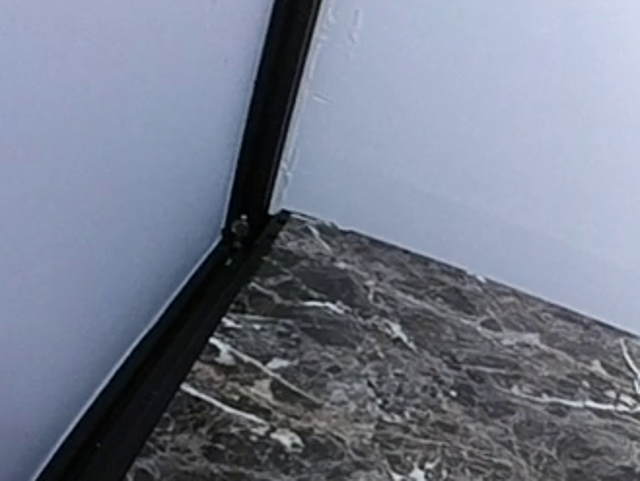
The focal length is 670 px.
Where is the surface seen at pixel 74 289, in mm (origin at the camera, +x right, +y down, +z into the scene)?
(-112, 20, 291)

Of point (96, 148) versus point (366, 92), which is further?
point (366, 92)

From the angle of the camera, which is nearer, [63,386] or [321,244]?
[63,386]

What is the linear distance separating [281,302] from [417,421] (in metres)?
0.12

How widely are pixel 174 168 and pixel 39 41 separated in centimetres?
18.1

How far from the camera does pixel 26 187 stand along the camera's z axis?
224 mm

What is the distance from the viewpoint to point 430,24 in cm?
48.3

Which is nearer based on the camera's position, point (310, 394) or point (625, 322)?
point (310, 394)

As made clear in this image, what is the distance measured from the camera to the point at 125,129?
0.977 ft

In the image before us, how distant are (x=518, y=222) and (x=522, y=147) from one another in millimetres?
63

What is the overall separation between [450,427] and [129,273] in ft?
0.65

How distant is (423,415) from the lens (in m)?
0.35

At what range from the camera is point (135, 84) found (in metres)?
0.29

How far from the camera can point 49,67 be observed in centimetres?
21.4

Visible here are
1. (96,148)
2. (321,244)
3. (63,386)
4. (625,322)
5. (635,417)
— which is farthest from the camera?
(625,322)

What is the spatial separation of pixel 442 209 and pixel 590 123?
0.14 m

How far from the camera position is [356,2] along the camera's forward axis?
0.49m

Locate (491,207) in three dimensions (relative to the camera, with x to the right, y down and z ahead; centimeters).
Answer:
(13.7, -2.8, 52.7)

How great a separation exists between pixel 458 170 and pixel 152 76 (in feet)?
0.94

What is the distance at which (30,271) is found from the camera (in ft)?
0.80

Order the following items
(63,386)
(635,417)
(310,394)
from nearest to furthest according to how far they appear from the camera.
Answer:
(63,386) < (310,394) < (635,417)

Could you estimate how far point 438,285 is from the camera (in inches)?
19.19

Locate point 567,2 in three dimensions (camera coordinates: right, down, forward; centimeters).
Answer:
(18.0, -17.9, 45.3)
